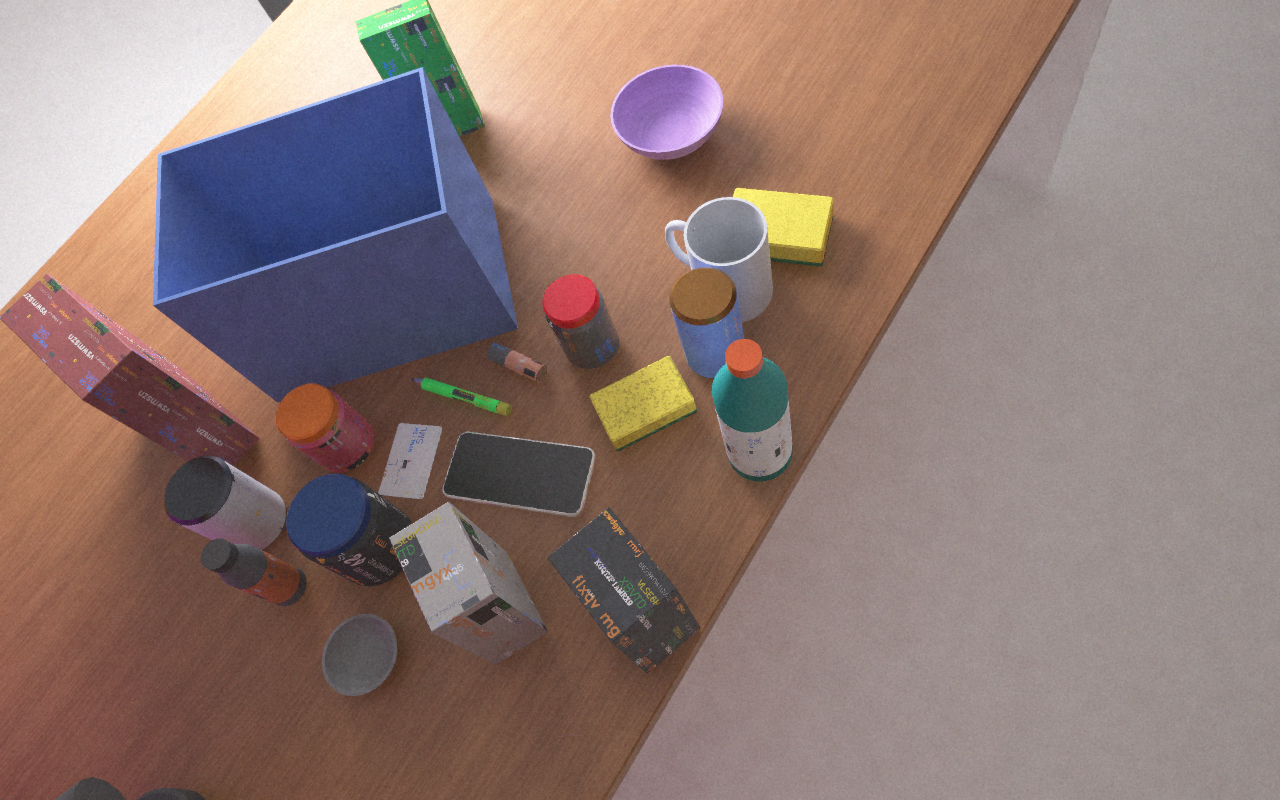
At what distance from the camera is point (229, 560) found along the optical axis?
0.828m

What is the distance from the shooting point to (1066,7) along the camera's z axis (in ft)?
3.557

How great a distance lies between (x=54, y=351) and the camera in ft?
2.814

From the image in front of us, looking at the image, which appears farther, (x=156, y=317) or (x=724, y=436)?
(x=156, y=317)

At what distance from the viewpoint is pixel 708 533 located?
882 millimetres

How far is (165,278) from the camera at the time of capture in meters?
0.881

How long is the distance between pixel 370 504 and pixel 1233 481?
51.26 inches

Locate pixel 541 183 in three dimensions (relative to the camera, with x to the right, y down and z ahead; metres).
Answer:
(-0.124, -0.273, 1.118)

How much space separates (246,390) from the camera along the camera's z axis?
1.064m

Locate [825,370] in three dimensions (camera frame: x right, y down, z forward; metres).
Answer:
(0.196, -0.031, 0.935)

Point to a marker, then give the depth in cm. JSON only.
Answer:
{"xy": [464, 396], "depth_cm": 98.8}

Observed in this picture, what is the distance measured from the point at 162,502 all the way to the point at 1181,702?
138.4cm

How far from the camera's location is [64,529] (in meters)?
1.027

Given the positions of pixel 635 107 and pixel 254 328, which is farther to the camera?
pixel 635 107

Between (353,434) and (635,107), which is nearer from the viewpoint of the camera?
(353,434)

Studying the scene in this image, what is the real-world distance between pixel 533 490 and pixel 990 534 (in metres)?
0.842

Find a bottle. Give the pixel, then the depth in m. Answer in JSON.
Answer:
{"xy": [255, 571], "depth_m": 0.857}

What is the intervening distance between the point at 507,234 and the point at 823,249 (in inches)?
15.21

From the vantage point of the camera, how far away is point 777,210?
3.260 feet
